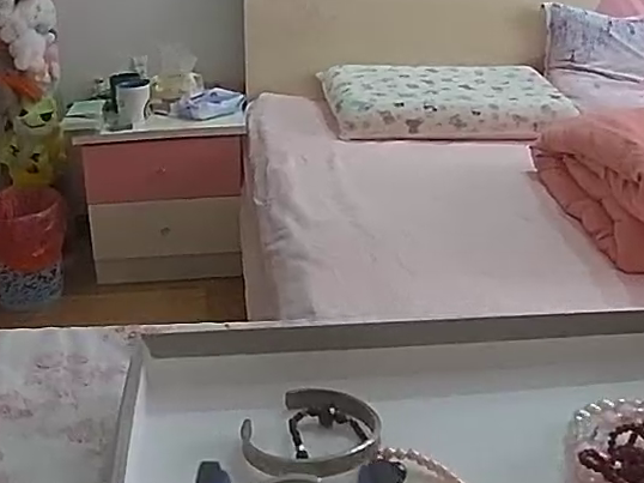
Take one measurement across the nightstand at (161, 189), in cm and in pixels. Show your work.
Real size ≈ 45.5 cm
Edges: (156, 116), (168, 279)
Apparent size = √((168 − 156)² + (279 − 116)²) = 163 px
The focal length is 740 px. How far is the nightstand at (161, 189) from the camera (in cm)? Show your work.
Depth = focal length × real size ÷ apparent size = 740 × 45.5 ÷ 163 = 206.6 cm
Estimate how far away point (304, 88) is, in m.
2.121
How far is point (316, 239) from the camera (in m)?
1.308
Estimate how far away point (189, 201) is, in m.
1.966
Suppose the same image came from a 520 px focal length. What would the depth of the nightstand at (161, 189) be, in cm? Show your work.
Depth = focal length × real size ÷ apparent size = 520 × 45.5 ÷ 163 = 145.2 cm
